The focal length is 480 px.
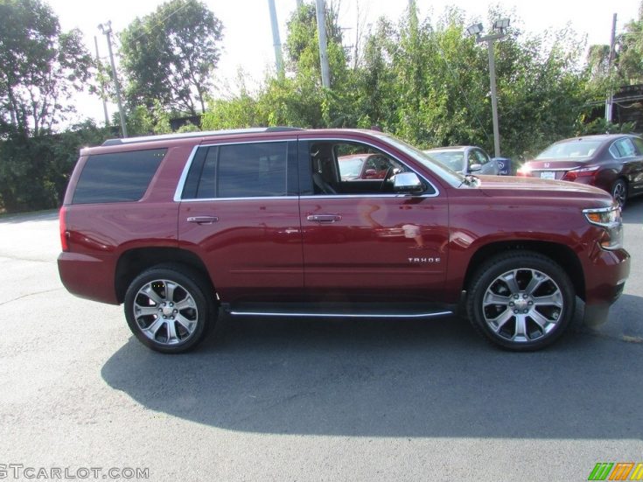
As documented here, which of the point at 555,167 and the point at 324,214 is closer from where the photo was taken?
the point at 324,214

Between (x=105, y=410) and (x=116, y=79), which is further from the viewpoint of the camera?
(x=116, y=79)

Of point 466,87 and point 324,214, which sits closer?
point 324,214

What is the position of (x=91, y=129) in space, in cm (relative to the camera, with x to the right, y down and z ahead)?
(-1450, -701, 3044)

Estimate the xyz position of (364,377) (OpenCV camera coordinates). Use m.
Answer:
(0.33, 1.06, 3.70)

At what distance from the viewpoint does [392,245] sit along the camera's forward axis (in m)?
3.94

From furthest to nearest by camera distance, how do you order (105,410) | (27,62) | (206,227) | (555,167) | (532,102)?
(27,62) > (532,102) > (555,167) > (206,227) > (105,410)

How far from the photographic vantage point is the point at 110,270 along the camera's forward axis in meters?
4.37

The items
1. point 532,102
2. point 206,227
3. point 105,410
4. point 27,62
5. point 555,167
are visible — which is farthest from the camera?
point 27,62

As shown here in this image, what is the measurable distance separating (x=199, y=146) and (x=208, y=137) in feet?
0.40

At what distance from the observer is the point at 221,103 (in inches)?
825

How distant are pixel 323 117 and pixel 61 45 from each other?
68.9 feet

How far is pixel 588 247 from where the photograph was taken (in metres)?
3.74

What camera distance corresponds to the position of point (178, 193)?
14.0ft

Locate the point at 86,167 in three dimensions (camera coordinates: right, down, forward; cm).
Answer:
(-220, -69, 451)

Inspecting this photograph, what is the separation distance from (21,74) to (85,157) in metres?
29.6

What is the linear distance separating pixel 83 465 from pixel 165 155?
259cm

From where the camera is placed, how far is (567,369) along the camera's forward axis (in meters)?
3.60

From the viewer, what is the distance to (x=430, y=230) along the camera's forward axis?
12.7ft

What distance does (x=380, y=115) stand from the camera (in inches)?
725

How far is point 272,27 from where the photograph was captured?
19.9 meters

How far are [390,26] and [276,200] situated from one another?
16.8m

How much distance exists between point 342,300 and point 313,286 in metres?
0.29
